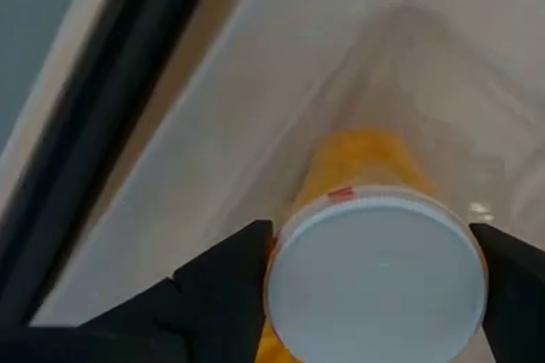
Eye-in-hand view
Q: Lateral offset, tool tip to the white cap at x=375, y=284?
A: Left by 0.002 m
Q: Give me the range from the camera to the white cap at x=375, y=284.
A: 0.094 m
